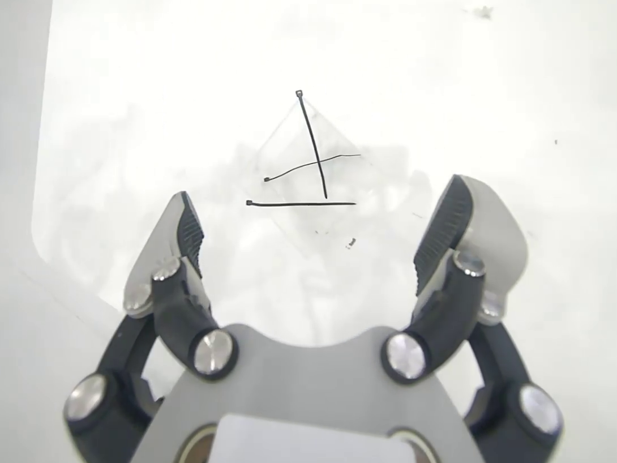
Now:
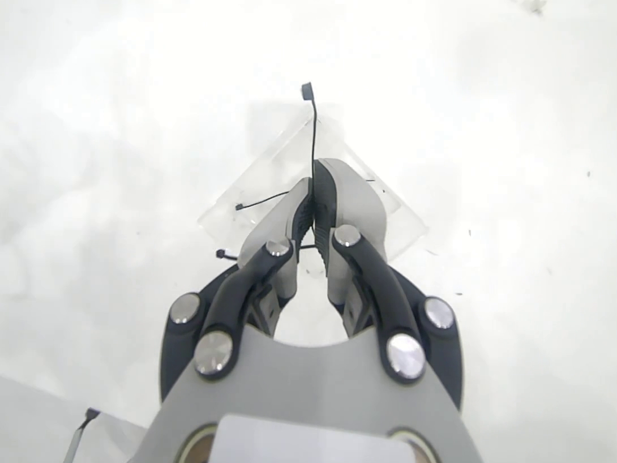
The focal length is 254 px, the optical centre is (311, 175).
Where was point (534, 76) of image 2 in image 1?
[493, 65]
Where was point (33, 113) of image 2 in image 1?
[148, 121]
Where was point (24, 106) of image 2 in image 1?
[144, 117]
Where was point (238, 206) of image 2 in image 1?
[265, 179]
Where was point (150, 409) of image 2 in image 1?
hidden
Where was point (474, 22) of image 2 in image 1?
[437, 31]
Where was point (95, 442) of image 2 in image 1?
hidden
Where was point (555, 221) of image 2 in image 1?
[531, 188]
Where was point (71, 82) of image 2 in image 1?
[171, 100]
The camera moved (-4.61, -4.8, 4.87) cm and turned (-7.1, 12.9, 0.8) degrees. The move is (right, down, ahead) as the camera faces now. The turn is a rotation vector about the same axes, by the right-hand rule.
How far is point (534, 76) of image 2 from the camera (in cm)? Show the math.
In image 1: (493, 65)
Lens distortion: small
Without the rotation = (493, 65) rotated by (7.1, -12.9, -0.8) degrees = (423, 40)
Shift in x = 423 − 534 = -111 px
Pixels from centre = 423 − 311 = 112 px
Depth = (focal length × move right − pixels from centre × move ahead) ÷ shift = (254 × (-4.61) − 112 × 4.87) ÷ (-111) = (-1170.94 − 545.44) ÷ (-111) = -1716.38 ÷ (-111) = 15.5 cm
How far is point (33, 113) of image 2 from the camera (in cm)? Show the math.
In image 1: (148, 121)
Lens distortion: small
Without the rotation = (148, 121) rotated by (7.1, -12.9, -0.8) degrees = (41, 75)
Shift in y = 75 − 113 = -38 px
Pixels from centre = 75 − 175 = -100 px
Depth = (focal length × move down − pixels from centre × move ahead) ÷ shift = (254 × (-4.8) − (-100) × 4.87) ÷ (-38) = (-1219.2 − (-487)) ÷ (-38) = -732.2 ÷ (-38) = 19.3 cm
